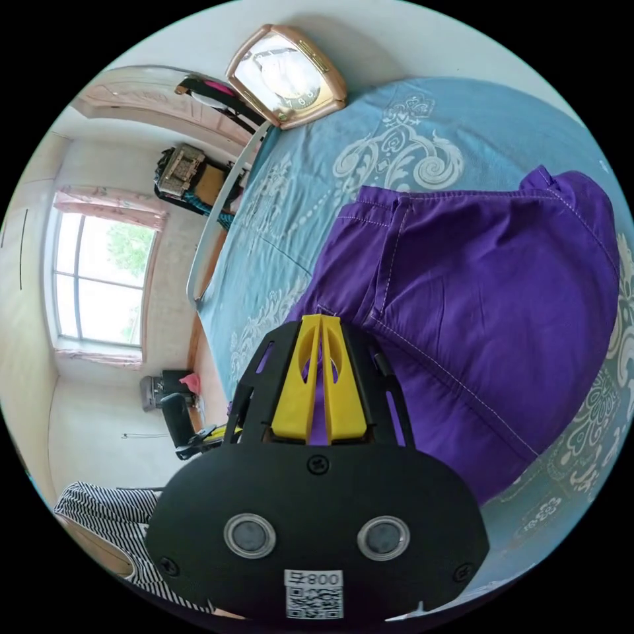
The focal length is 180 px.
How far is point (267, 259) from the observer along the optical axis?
42.5cm

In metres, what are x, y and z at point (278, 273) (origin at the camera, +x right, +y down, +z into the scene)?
(-0.089, -0.101, 0.383)

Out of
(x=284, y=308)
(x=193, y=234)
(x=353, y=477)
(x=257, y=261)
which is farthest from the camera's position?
(x=193, y=234)

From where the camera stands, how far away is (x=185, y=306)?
274.3 centimetres

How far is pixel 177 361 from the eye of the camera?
303.2cm

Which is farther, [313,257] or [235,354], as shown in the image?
[235,354]

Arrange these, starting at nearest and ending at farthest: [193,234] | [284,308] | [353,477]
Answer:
1. [353,477]
2. [284,308]
3. [193,234]

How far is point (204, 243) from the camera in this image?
0.672 meters

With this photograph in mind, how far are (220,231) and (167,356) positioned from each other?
2.549 meters

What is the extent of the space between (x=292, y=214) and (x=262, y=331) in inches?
10.76

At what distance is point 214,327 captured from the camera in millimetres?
630

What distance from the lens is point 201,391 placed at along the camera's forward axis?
2.767m

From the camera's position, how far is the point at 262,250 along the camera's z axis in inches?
17.63

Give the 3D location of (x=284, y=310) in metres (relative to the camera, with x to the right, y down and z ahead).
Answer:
(-0.067, -0.018, 0.350)

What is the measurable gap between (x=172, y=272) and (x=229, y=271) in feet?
9.026

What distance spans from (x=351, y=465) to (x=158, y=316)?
369.4cm

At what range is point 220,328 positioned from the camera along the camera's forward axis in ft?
1.901

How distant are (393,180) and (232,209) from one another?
2.175 meters

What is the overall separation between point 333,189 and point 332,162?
9.0 centimetres

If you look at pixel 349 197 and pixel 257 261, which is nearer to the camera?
pixel 349 197

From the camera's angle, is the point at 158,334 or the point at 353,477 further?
the point at 158,334

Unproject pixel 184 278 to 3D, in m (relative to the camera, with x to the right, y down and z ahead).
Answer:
(-2.229, -0.688, 2.530)

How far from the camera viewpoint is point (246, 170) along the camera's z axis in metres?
1.505
